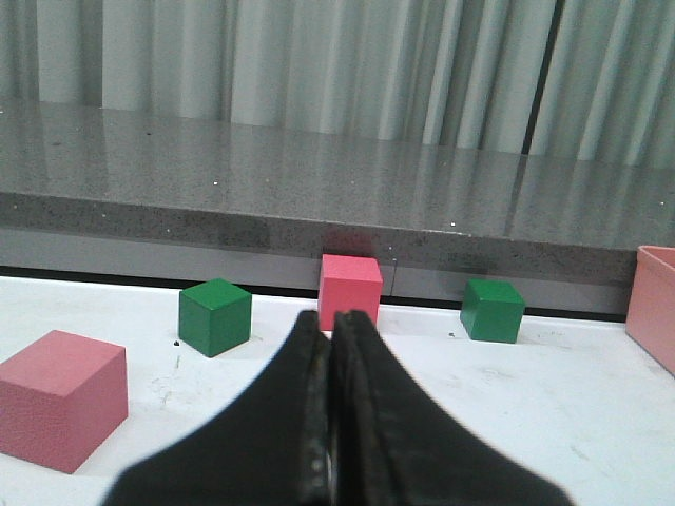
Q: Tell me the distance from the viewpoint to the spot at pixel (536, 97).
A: 1.182 m.
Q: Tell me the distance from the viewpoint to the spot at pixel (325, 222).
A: 0.561 m.
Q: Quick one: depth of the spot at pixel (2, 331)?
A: 0.463 m.
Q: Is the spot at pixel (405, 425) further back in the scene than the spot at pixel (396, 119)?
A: No.
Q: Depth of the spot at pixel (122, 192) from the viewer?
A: 0.574 m.
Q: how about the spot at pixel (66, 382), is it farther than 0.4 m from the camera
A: No.
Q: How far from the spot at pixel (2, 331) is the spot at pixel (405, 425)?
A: 0.501 m.
